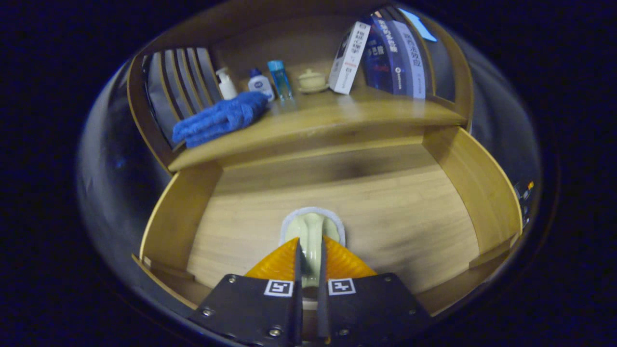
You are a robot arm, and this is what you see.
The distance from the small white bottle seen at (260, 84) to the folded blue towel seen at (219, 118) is 0.24 m.
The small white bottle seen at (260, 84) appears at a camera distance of 0.35 m.
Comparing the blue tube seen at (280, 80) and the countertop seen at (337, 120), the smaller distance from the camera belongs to the countertop.
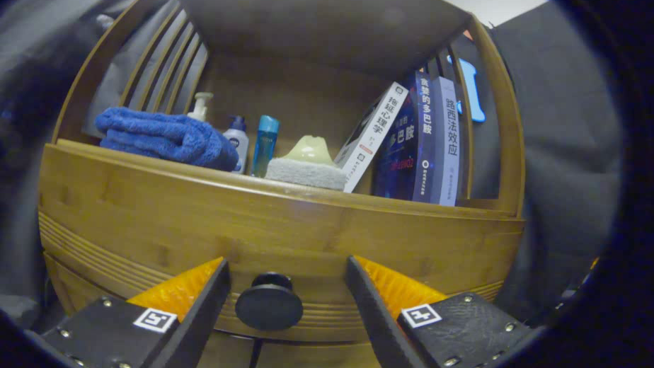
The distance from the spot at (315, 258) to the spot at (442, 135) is 0.32 m.
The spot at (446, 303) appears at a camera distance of 0.08 m.
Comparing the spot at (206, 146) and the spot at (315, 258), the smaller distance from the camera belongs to the spot at (315, 258).
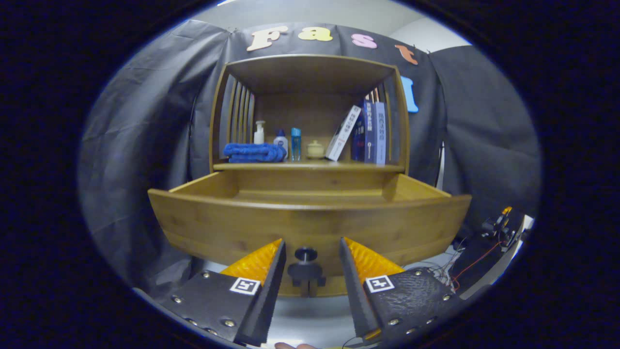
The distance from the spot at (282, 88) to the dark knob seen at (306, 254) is 0.73 m.
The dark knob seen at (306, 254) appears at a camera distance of 0.14 m.
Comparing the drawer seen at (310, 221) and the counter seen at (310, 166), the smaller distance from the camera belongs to the drawer.
